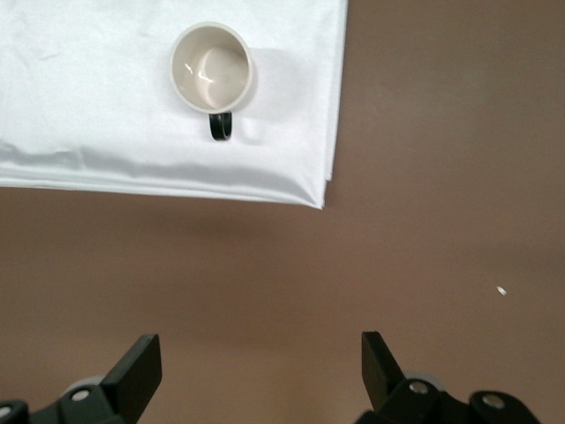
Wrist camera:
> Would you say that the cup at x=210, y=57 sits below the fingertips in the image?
no
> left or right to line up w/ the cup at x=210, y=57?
left
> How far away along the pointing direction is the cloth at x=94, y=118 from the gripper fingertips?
33.1 cm
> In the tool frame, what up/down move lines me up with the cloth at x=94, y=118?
15.5 cm up
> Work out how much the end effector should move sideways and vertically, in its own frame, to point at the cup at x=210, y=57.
8.5 cm to the left, then 23.2 cm up
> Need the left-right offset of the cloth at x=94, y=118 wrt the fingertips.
25.0 cm to the left
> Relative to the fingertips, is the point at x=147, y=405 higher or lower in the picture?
lower
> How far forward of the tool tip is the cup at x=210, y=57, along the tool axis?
32.1 cm
